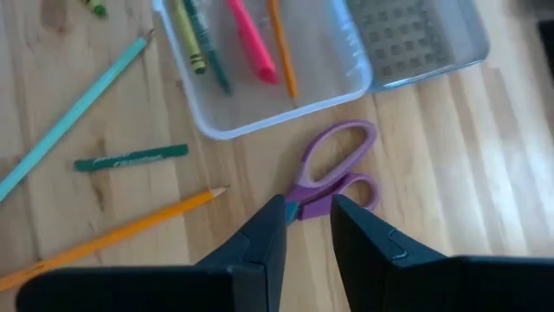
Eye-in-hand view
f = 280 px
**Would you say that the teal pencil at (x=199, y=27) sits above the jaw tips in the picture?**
yes

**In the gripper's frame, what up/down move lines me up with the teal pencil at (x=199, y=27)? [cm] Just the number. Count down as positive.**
-7.3

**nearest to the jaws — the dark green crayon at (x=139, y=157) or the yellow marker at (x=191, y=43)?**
dark green crayon

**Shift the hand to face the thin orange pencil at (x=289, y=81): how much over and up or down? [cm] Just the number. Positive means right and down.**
(-0.5, -3.2)

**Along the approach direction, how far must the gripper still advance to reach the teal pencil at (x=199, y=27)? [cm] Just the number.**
14.2

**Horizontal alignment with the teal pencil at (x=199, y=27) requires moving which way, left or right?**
left

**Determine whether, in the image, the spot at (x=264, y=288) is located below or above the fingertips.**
below

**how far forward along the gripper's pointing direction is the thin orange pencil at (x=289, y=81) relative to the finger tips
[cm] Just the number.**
14.1

